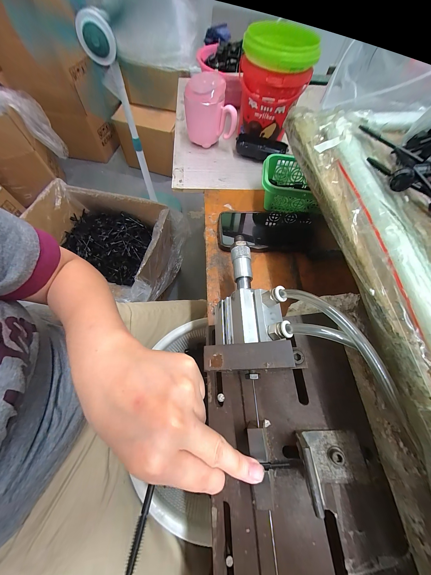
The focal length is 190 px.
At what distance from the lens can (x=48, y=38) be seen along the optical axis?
2.112ft

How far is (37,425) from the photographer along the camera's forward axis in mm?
235

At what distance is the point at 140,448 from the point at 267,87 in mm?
513

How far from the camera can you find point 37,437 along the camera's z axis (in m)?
0.237

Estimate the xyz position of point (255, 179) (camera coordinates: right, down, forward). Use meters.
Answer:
(0.082, -0.221, 0.390)

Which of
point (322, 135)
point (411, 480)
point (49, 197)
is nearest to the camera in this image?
point (411, 480)

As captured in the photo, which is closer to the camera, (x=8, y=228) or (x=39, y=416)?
(x=8, y=228)

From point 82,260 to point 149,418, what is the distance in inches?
9.66

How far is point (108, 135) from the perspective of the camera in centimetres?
138.4

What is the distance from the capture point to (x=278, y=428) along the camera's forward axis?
182mm

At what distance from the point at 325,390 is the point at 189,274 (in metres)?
1.032

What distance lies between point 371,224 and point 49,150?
165.9cm

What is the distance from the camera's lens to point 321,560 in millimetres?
144

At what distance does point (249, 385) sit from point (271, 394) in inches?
0.91

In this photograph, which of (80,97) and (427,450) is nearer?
(427,450)

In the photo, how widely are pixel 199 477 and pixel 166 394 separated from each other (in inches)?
2.22

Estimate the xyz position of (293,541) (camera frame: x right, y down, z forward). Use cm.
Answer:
(6.2, 20.2, 15.2)

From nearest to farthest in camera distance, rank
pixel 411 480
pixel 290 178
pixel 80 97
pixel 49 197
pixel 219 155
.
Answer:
pixel 411 480 → pixel 290 178 → pixel 219 155 → pixel 49 197 → pixel 80 97

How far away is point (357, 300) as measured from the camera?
0.721ft

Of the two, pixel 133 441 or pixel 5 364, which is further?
pixel 5 364

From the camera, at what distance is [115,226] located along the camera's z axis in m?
0.758

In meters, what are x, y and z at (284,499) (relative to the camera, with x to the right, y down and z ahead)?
(0.058, 0.181, 0.162)

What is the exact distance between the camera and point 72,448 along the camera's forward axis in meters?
0.289
